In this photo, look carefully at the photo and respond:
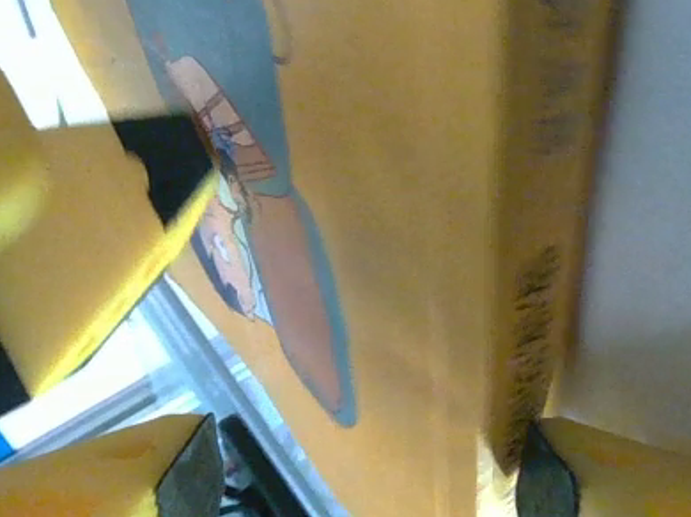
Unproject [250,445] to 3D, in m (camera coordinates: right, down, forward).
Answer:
(-0.045, 0.089, 0.341)

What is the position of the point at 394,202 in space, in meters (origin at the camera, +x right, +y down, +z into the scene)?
(0.006, -0.007, 0.083)

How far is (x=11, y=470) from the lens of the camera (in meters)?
0.076

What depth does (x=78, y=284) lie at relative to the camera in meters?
0.139

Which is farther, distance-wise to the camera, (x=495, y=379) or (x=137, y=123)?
(x=137, y=123)

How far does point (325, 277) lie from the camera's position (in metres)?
0.113

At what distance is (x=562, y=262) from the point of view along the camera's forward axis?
0.251 feet

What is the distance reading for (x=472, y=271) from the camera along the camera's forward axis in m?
0.075

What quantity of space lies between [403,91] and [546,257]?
0.077 feet

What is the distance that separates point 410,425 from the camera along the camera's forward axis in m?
0.111

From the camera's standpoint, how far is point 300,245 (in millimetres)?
117

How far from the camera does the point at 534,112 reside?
0.061 meters

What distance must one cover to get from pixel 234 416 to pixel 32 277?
8.85 inches

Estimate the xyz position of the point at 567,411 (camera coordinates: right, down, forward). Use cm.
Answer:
(3.0, 2.1, 9.6)

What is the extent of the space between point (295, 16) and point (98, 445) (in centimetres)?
5.5

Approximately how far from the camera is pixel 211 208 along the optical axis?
0.151 m

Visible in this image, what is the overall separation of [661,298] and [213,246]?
0.115 meters

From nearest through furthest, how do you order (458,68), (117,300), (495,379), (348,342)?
1. (458,68)
2. (495,379)
3. (348,342)
4. (117,300)

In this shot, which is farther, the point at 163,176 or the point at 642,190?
the point at 163,176

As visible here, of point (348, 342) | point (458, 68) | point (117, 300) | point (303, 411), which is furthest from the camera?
point (303, 411)

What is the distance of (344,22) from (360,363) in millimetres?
62

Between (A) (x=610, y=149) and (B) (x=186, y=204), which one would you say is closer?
(A) (x=610, y=149)

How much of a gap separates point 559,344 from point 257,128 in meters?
0.055
